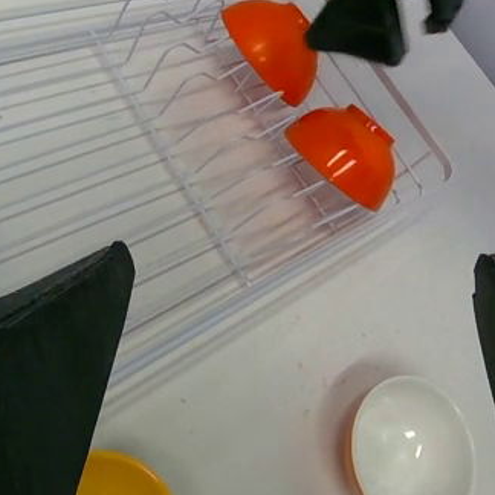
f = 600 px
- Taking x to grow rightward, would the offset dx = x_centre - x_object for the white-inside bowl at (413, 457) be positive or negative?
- Negative.
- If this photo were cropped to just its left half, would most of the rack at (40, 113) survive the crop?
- Yes.
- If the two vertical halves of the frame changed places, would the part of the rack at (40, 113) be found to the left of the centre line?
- No.
